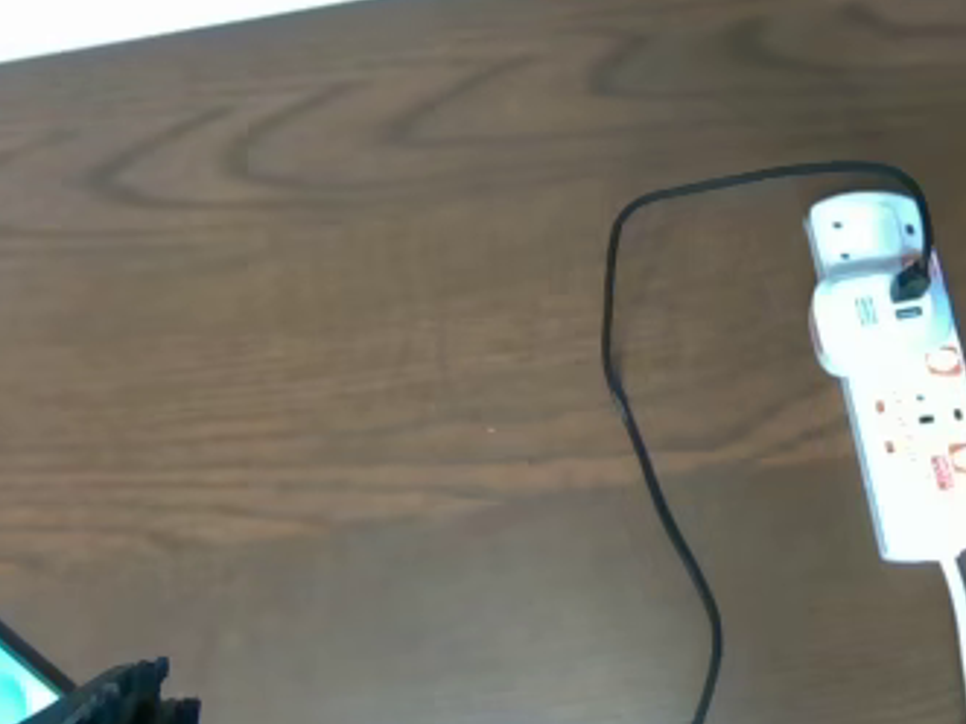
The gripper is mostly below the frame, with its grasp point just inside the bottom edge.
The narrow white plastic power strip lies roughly 431 mm from the fingertips.
